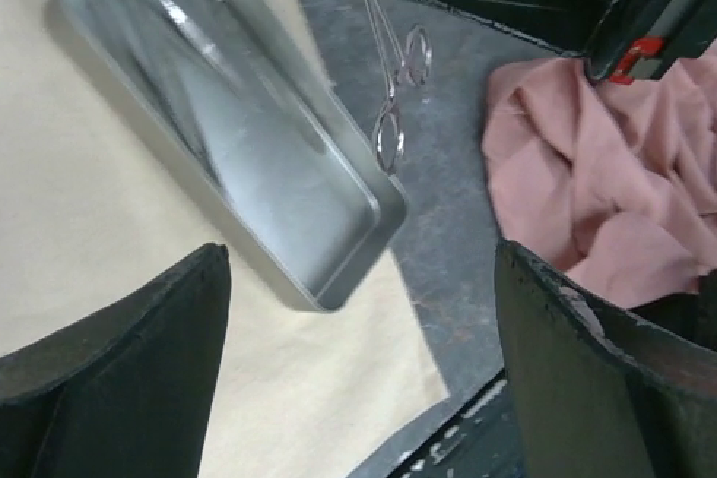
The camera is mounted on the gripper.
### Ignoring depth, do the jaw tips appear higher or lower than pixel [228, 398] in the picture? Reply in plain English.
The jaw tips are higher in the picture.

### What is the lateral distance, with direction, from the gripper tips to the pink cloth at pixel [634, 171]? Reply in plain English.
It comes to 22.3 centimeters to the right.

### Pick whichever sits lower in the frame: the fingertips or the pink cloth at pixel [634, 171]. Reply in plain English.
The fingertips are lower in the frame.

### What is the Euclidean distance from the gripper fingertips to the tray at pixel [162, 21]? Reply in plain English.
21.6 centimeters, roughly.

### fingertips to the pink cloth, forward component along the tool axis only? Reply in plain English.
25.1 centimeters from the fingertips.

